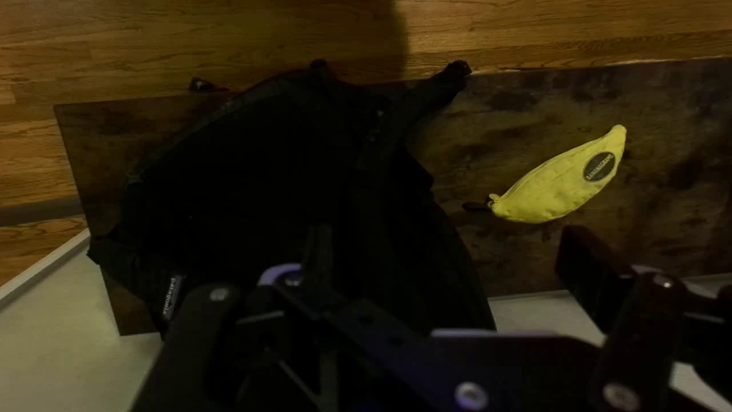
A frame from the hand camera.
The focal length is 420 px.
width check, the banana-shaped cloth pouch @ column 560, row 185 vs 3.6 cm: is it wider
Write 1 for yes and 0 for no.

1

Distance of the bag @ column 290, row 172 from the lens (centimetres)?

Estimated at 51.3 cm.

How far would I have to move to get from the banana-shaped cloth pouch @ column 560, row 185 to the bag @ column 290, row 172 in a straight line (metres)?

About 0.368 m apart.

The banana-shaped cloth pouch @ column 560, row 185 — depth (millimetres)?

About 582 mm.

